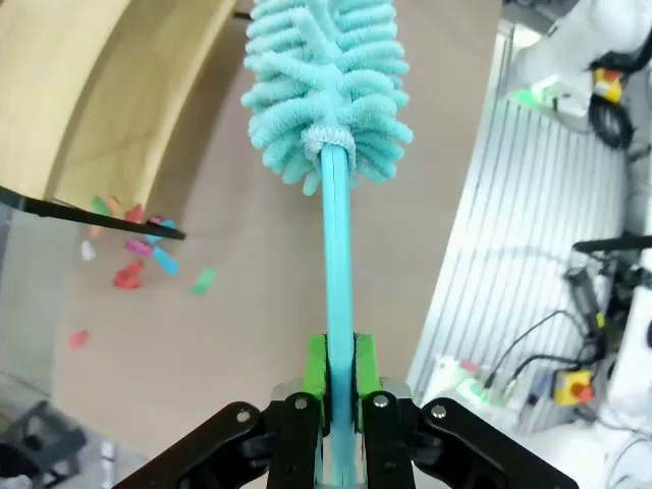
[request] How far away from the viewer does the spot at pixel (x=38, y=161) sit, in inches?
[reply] about 7.9 inches
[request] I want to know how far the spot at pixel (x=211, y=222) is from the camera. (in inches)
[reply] about 21.4 inches
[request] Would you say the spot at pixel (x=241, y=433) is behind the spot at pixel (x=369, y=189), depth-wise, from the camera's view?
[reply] nope
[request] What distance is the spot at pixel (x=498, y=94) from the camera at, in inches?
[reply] about 28.5 inches
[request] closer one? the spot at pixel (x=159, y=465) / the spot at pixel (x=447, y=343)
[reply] the spot at pixel (x=159, y=465)
